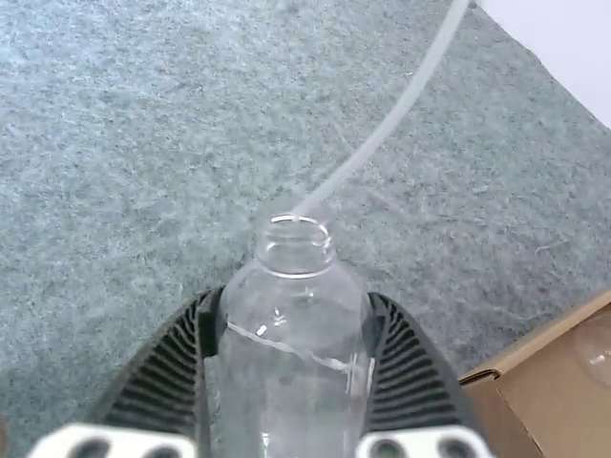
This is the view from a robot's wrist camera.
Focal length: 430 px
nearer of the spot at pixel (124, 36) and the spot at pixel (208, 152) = the spot at pixel (208, 152)
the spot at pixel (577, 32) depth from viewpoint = 39.8 centimeters
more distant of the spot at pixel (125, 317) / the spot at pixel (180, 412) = the spot at pixel (125, 317)
